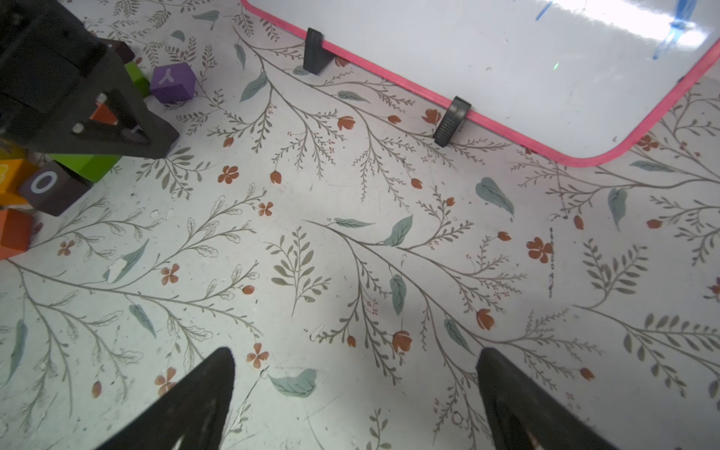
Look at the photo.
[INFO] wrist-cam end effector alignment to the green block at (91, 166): left 8.4 inches, up 1.4 inches
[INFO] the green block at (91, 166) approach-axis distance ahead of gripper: 5.2 inches
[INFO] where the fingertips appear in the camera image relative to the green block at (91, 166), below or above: below
